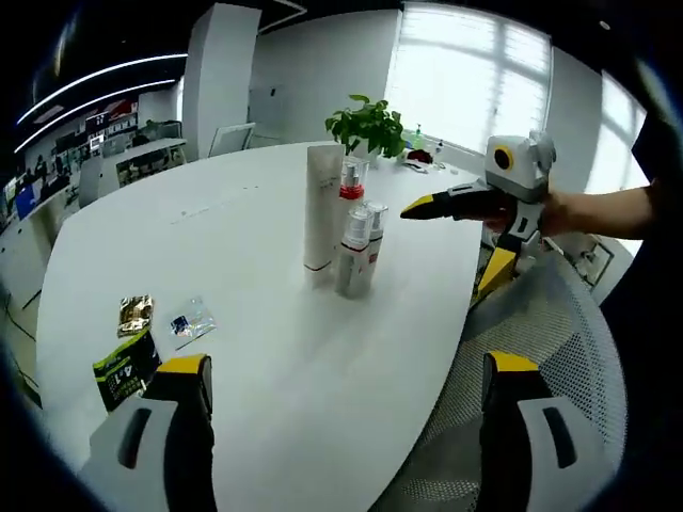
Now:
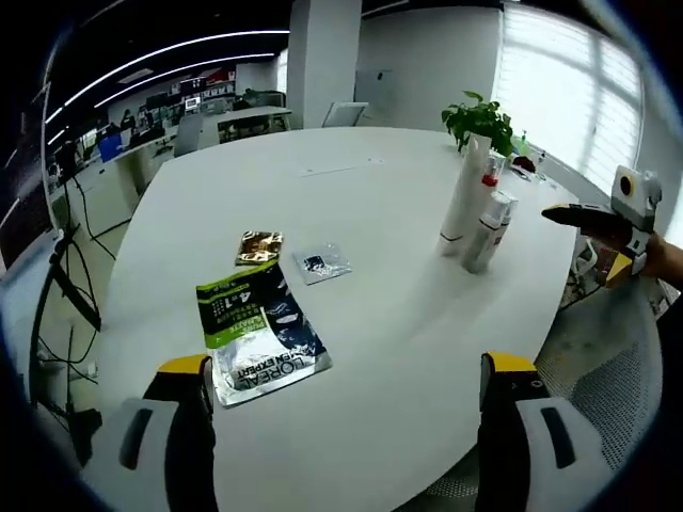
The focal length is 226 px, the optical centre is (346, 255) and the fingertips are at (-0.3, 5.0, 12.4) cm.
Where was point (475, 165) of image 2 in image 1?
[321, 182]
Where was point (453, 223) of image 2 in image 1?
[314, 251]
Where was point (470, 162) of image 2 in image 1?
[314, 179]
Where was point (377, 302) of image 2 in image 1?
[242, 357]
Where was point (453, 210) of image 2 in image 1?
[310, 237]
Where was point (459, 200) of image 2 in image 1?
[314, 223]
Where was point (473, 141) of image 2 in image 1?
[313, 155]
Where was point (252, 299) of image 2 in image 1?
[134, 372]
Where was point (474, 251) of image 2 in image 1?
[345, 277]
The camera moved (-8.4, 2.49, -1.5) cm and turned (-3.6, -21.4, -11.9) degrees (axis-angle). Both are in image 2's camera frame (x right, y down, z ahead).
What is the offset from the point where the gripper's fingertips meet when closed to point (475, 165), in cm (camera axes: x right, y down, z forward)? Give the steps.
In image 1: (321, 182)
Lens distortion: too large to triangulate
Depth: about 23.5 cm
Right of the camera: about 16.2 cm
Down from the camera: about -11.3 cm
From the fingertips = (right, down, depth) - fingertips = (16.2, -11.3, 23.5) - (-0.3, 5.0, 12.4) = (16.5, -16.3, 11.1) cm
Would the fingertips close on that exact spot? no
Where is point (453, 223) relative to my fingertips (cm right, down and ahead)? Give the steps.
In image 1: (314, 251)
Lens distortion: too large to triangulate
Depth: about 29.3 cm
Right of the camera: about 15.1 cm
Down from the camera: about -4.5 cm
From the fingertips = (right, down, depth) - fingertips = (15.1, -4.5, 29.3) - (-0.3, 5.0, 12.4) = (15.4, -9.5, 16.9) cm
Would the fingertips close on that exact spot? no
